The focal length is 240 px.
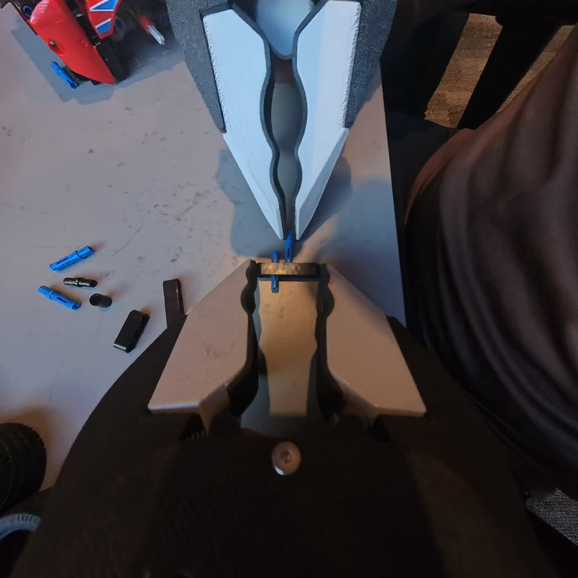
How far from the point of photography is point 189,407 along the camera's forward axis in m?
0.063

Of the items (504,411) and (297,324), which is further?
(504,411)

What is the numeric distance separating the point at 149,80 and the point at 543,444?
40.8 cm

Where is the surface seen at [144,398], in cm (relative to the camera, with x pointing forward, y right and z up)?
(6.5, -3.9, -2.9)

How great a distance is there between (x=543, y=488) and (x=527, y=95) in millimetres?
330

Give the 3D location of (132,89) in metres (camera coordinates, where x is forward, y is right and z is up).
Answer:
(0.184, -0.119, 0.151)

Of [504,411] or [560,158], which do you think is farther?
[504,411]

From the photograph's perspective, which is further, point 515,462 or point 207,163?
point 515,462

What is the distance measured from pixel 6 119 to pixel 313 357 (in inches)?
10.70

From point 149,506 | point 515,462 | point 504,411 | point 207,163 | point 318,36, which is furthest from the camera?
point 515,462

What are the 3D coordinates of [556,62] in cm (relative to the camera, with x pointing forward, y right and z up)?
(15.6, 17.3, 14.6)

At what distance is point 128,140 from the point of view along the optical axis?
0.569ft

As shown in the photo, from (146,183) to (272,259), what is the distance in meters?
0.103

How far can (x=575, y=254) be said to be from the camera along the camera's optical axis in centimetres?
12.8

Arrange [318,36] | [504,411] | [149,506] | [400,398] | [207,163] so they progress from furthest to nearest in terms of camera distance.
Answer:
[504,411] > [207,163] > [318,36] > [400,398] > [149,506]

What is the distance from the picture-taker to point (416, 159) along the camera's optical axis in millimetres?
276

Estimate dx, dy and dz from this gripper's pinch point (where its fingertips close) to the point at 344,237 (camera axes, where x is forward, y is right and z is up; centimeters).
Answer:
(0.9, 3.7, 2.0)

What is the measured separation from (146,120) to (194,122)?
34mm

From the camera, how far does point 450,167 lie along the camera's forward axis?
21.2cm

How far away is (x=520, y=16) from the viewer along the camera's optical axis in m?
0.238

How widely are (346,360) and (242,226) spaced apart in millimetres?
117

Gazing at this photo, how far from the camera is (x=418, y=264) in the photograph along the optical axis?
0.236 m

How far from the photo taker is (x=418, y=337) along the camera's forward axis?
23.6 cm

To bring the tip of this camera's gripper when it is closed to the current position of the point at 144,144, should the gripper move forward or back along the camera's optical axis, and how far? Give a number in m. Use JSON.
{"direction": "forward", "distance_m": 0.021}

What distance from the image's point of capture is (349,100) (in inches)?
4.30

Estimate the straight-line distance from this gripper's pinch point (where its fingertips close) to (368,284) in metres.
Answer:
0.052

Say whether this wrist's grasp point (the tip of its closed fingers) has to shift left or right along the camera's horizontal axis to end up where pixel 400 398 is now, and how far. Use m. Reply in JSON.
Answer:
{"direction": "right", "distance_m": 0.030}
